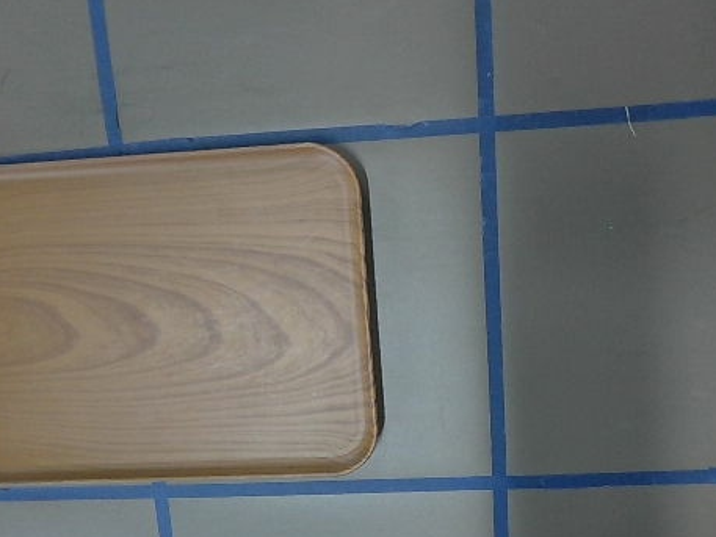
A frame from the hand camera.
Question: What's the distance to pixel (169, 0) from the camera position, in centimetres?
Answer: about 47 centimetres

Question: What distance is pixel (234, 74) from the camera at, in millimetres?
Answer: about 473 millimetres

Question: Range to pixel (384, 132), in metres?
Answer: about 0.47 metres

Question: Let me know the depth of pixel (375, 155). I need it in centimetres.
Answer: about 47 centimetres

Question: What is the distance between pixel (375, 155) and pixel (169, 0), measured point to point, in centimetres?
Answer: about 16 centimetres

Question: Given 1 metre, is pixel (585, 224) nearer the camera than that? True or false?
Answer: true

